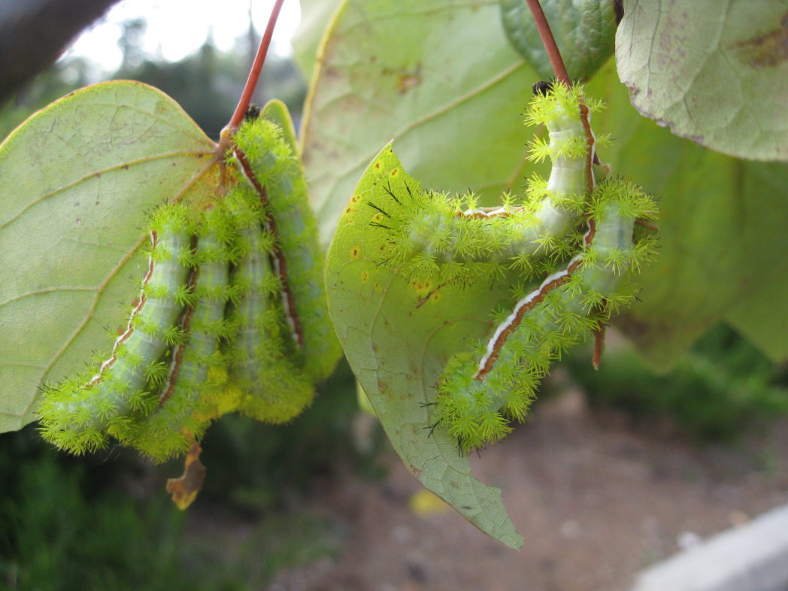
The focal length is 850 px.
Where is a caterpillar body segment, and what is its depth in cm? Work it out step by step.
Location: (546, 323)
Endpoints: (454, 434), (647, 198)
Size in the image = √((647 − 454)² + (434 − 198)²) = 305 px
Actual size ≈ 4.9 cm
Distance = focal length × actual size / size in the image = 850 × 4.9 / 305 = 13.7 cm
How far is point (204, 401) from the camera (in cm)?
14.8
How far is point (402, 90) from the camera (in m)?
0.17
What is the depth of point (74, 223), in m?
0.14
